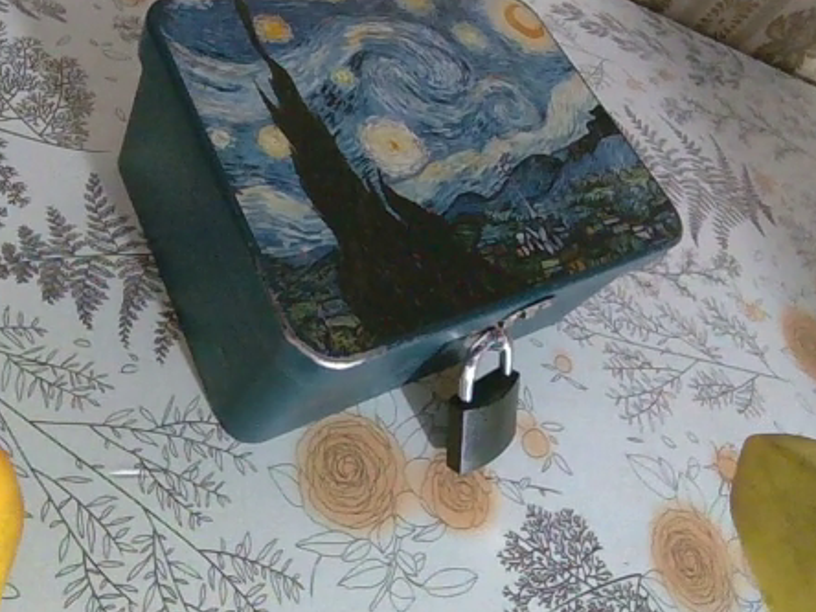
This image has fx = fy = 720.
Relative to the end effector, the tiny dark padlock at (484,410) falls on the right.
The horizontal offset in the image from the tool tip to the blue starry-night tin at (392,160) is 0.7 cm to the right.
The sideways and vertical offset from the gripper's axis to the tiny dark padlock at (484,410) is 4.0 cm to the right and 9.5 cm down.
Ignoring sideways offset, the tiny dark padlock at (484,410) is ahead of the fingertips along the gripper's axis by 12.2 cm.
